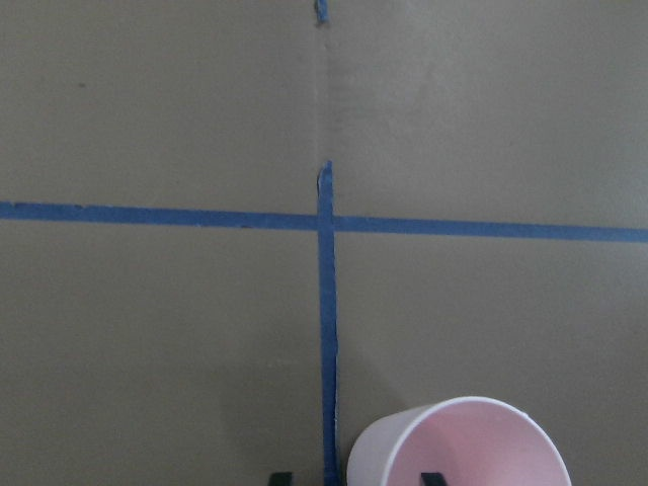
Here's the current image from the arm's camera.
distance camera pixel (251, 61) About 11.7 inches
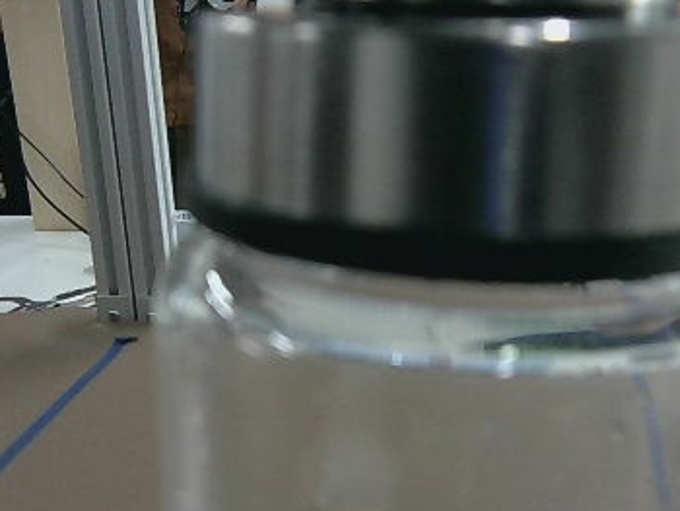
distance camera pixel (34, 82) About 53.3 inches
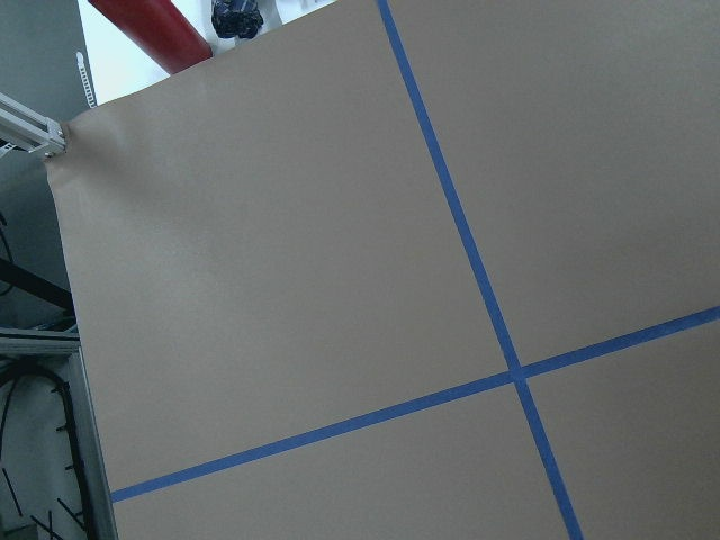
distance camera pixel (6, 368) About 54.2 inches
